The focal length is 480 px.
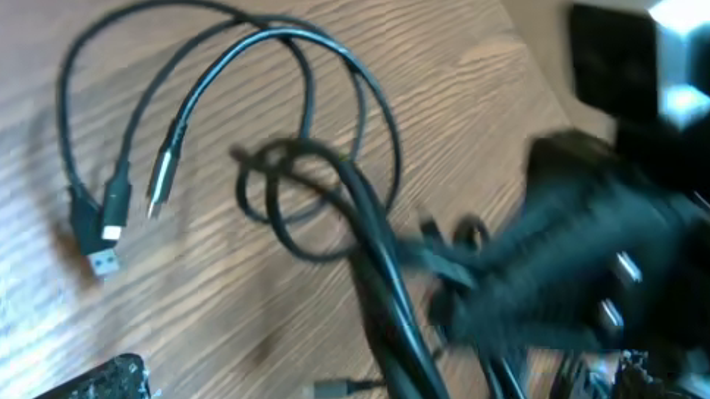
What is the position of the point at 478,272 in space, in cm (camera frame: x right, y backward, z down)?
(4.0, -15.1, 2.3)

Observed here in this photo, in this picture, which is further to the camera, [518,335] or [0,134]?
[0,134]

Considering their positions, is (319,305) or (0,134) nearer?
(0,134)

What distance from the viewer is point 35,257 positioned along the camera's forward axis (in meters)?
0.26

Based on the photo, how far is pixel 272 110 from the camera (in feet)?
1.30

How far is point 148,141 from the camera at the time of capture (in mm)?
322

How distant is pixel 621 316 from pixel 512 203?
457 mm

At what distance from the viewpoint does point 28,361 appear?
0.797 ft

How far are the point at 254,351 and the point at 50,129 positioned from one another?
18.0cm

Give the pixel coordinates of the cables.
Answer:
(385, 316)

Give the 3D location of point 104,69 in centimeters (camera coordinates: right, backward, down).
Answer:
(-16.0, -31.9, -8.3)

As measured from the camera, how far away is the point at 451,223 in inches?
19.79

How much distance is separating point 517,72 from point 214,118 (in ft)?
1.79

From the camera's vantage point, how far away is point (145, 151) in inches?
12.52

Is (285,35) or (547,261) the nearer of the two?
(547,261)

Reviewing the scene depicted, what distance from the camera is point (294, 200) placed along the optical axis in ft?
1.25

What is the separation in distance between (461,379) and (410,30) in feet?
1.31

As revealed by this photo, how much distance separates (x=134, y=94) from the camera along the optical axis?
0.33 metres
